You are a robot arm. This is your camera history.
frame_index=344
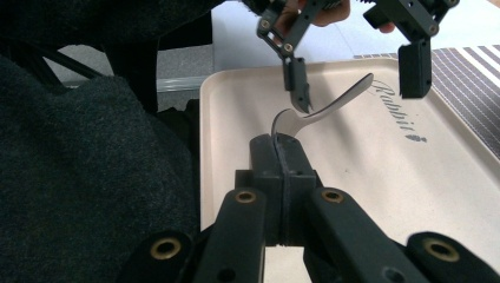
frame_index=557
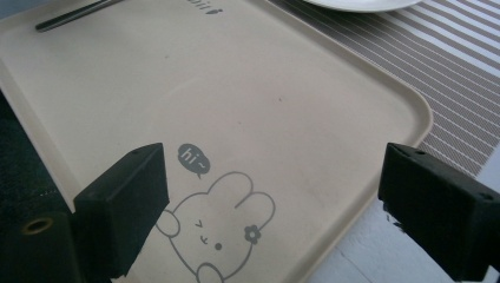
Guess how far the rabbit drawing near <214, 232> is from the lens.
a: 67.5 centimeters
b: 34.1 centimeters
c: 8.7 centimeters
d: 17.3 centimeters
d

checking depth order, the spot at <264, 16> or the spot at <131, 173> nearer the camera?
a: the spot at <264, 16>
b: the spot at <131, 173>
b

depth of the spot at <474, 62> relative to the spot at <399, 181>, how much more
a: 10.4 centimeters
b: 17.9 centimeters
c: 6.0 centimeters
b

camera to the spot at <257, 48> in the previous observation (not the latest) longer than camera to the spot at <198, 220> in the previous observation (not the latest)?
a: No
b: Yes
b

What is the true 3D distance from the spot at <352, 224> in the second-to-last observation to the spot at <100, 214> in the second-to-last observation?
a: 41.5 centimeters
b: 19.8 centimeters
b

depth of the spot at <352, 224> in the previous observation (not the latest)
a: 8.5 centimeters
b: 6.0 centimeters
b

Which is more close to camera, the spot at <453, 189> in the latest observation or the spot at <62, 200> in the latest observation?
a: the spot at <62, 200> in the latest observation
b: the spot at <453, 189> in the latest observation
b

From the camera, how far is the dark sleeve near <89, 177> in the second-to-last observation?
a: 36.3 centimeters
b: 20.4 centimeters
b

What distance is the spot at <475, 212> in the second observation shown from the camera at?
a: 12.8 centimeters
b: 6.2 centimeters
b

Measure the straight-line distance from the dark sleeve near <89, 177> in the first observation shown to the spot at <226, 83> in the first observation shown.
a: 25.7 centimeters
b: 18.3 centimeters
b

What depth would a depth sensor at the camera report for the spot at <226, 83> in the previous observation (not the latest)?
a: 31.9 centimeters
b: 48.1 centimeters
a

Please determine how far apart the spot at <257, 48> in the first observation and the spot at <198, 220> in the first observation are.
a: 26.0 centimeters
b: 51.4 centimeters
a

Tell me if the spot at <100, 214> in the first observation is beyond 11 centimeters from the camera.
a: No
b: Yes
b

